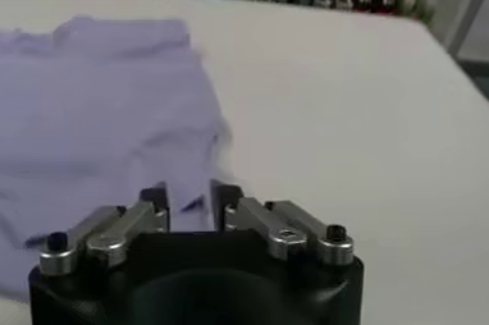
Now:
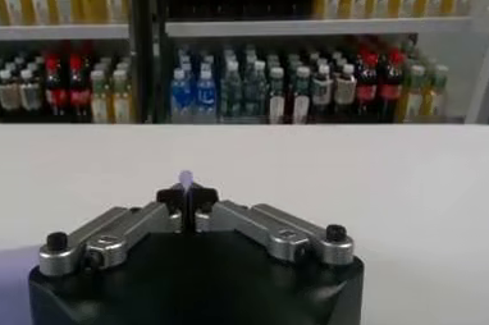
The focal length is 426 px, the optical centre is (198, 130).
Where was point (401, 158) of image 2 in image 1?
[335, 29]
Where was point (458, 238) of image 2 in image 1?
[347, 66]
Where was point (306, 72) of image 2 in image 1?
out of view
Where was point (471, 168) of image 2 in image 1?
[379, 39]
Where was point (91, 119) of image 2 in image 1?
hidden
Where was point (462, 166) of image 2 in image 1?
[373, 38]
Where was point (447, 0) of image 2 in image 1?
out of view
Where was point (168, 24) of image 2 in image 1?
out of view
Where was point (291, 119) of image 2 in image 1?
hidden
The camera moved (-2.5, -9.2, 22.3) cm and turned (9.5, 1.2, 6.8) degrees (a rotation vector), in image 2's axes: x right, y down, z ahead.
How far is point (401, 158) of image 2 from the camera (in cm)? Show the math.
In image 1: (335, 29)
Lens distortion: small
With the camera's turn undone = (335, 29) rotated by (-9.5, -1.2, -6.8) degrees = (313, 87)
Shift in x = 313 − 401 = -88 px
Pixels from centre = 313 − 198 = 115 px
Depth = (focal length × move right − pixels from centre × move ahead) ÷ shift = (426 × (-2.5) − 115 × 22.3) ÷ (-88) = (-1065 − 2564.5) ÷ (-88) = -3629.5 ÷ (-88) = 41.2 cm
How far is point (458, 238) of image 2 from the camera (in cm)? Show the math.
In image 1: (347, 66)
Lens distortion: small
With the camera's turn undone = (347, 66) rotated by (-9.5, -1.2, -6.8) degrees = (331, 121)
Shift in x = 331 − 458 = -127 px
Pixels from centre = 331 − 198 = 133 px
Depth = (focal length × move right − pixels from centre × move ahead) ÷ shift = (426 × (-2.5) − 133 × 22.3) ÷ (-127) = (-1065 − 2965.9) ÷ (-127) = -4030.9 ÷ (-127) = 31.7 cm
